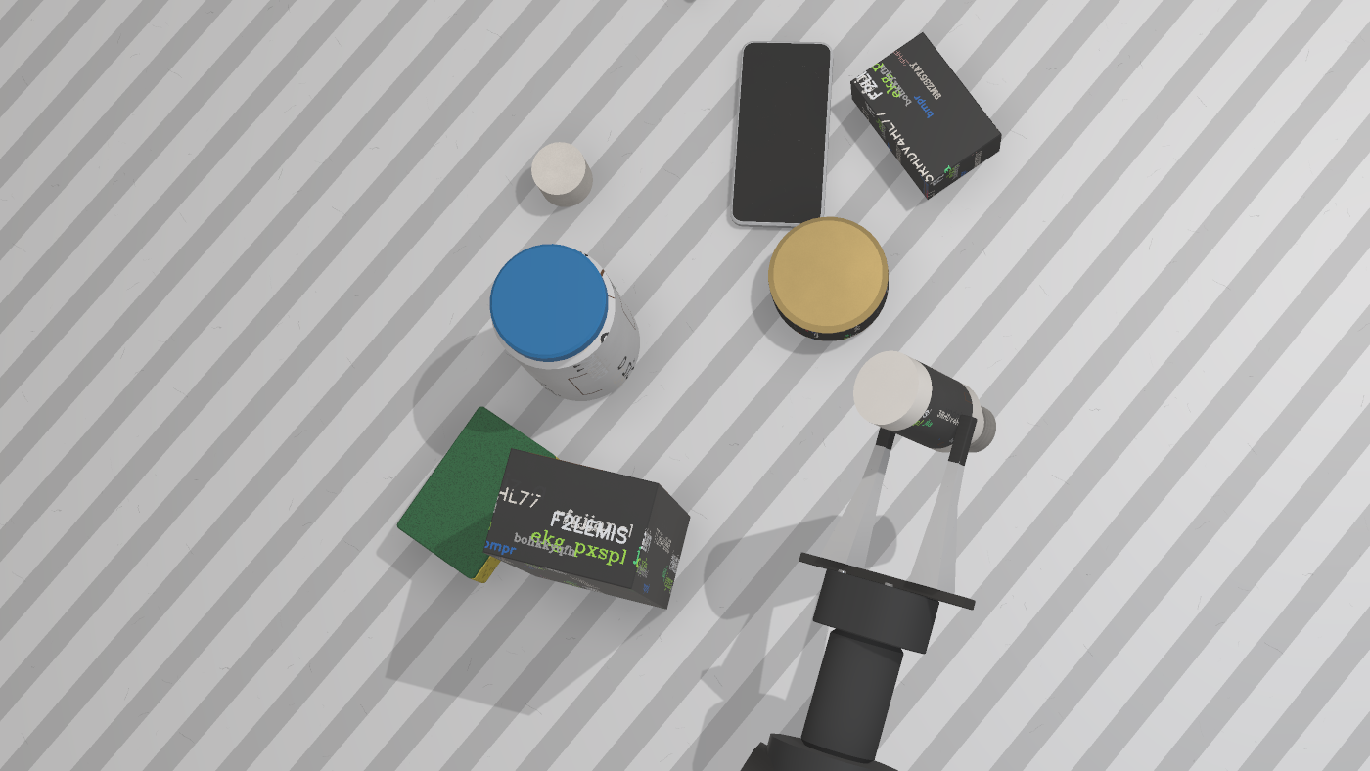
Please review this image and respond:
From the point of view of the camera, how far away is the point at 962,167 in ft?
4.19

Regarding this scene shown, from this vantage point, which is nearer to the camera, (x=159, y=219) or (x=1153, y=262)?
(x=1153, y=262)

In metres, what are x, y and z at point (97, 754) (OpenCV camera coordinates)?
(-0.426, 0.267, 1.292)

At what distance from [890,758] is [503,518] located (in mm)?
325

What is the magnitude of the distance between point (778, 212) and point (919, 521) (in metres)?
0.25

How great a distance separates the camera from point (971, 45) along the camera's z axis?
1.32m

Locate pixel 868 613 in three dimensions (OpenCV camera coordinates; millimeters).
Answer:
(107, 133, 1039)

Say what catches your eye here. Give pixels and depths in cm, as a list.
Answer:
- box (588, 528): 111.2 cm
- sponge (466, 494): 125.5 cm

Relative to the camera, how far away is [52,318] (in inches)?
53.71

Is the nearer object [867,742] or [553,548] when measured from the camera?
[867,742]

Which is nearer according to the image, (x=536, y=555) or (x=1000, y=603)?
(x=536, y=555)

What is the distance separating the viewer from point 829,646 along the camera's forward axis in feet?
3.48

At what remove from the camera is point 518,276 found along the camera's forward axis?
1.18 meters

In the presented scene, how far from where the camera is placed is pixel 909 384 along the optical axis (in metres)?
1.03

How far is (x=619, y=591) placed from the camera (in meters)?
1.17

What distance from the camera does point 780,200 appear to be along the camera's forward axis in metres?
1.30

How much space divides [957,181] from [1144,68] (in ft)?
0.52

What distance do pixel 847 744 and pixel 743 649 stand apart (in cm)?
22.0
